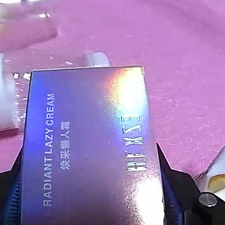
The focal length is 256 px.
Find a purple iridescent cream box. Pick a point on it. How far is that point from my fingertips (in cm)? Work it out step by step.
Where the fingertips would meet: at (89, 160), depth ≈ 12.9 cm
Purple iridescent cream box: at (89, 147), depth ≈ 9.6 cm
Forward = object depth − fingertip depth = 9.6 − 12.9 = -3.3 cm
Right of the fingertips ≈ 0.0 cm
Down from the fingertips ≈ -1.4 cm
Distance = √(forward² + right² + down²) = √((-3.3)² + 0.0² + (-1.4)²) = 3.6 cm
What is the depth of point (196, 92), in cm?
21.9
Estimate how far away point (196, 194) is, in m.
0.08
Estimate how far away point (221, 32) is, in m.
0.24
